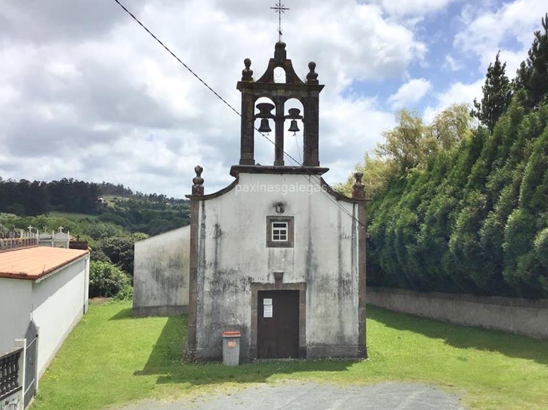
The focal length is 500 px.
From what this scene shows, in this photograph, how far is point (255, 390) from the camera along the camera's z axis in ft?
38.0

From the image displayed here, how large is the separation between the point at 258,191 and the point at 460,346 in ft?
29.9

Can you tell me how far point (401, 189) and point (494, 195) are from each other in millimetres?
10201

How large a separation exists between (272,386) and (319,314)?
3285 millimetres

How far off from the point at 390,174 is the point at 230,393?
30.0m

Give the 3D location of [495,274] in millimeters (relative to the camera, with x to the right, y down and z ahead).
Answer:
(8222, 2563, 18461)

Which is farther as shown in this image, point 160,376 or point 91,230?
point 91,230

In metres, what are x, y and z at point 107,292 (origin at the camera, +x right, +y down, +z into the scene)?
(-10.55, 5.51, 32.34)

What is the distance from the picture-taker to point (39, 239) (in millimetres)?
29460

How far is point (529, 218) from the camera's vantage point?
16.3 meters

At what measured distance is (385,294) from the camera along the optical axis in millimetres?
28194

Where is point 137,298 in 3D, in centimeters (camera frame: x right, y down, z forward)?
(-659, 447, 2456)

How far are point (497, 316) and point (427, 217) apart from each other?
16.4 ft

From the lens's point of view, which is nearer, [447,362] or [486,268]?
[447,362]

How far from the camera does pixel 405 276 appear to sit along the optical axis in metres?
25.4

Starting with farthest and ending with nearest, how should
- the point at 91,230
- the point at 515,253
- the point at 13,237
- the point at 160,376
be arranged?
the point at 91,230
the point at 13,237
the point at 515,253
the point at 160,376

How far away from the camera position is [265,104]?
49.8 feet

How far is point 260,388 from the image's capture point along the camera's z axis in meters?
11.8

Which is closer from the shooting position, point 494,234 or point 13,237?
point 494,234

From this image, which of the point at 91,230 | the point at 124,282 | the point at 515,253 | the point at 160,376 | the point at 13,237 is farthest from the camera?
the point at 91,230

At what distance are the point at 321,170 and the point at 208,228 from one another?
3725 mm

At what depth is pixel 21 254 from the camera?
1825 cm

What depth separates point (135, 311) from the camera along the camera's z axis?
2444cm
